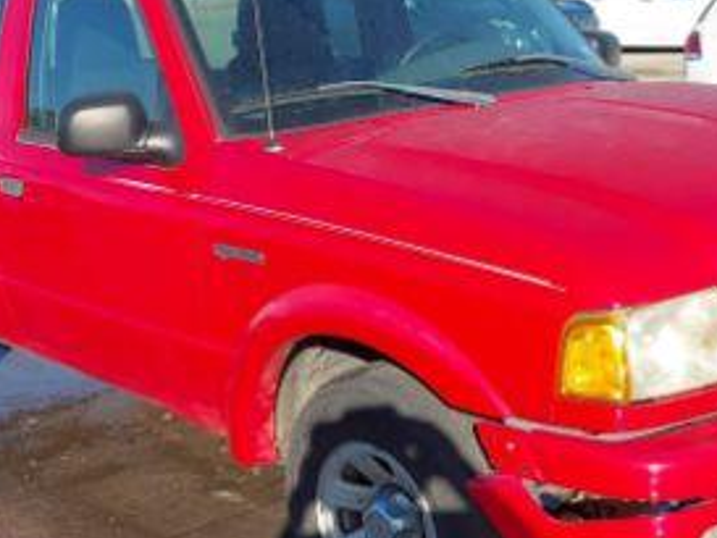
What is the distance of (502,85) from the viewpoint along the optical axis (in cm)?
451

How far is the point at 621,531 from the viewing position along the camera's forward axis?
3.00 meters

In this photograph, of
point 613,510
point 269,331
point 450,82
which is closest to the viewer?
point 613,510

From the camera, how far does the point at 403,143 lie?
12.7 ft

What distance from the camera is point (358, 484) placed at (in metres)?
3.84

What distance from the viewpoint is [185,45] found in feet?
13.8

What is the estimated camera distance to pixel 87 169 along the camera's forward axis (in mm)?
4493

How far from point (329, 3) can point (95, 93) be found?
0.79 meters

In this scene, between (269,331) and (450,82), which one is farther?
(450,82)

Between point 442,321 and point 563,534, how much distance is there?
1.90 feet

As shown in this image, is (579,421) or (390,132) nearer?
(579,421)

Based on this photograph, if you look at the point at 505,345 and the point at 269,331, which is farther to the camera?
the point at 269,331

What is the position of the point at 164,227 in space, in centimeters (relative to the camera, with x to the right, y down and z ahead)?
(-58, -12, 418)

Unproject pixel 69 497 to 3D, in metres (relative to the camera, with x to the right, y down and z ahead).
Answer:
(-1.11, 0.88, 5.35)

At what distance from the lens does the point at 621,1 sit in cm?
2155

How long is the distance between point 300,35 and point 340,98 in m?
0.27

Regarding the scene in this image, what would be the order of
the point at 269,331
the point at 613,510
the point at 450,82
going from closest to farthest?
the point at 613,510 < the point at 269,331 < the point at 450,82

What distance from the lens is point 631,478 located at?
2.95 m

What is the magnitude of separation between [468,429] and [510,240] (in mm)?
469

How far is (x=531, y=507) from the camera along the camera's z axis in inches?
124

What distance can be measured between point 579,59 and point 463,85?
0.63 meters

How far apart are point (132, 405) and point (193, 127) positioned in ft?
8.35

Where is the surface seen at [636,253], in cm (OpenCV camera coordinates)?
(62, -3, 311)
